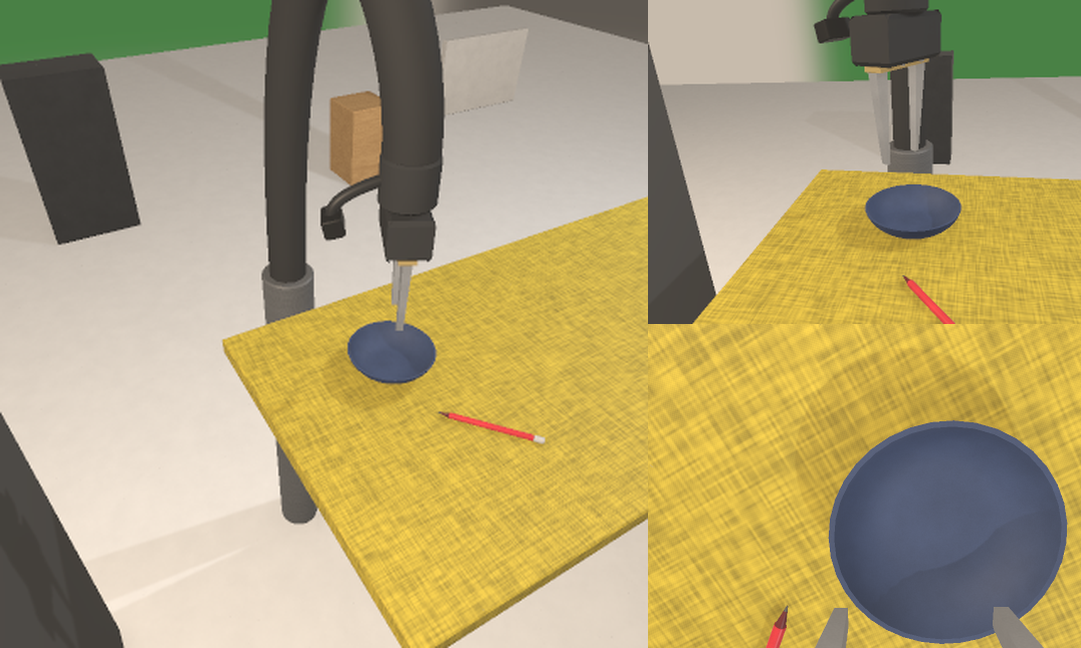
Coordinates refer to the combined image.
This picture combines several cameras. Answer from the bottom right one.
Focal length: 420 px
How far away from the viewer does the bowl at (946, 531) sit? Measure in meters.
0.249 m
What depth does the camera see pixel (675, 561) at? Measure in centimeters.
26.7 cm
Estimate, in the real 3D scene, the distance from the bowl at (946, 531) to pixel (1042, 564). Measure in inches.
2.2 in
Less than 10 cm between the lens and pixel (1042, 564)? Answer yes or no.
no
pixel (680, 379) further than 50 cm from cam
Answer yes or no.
no
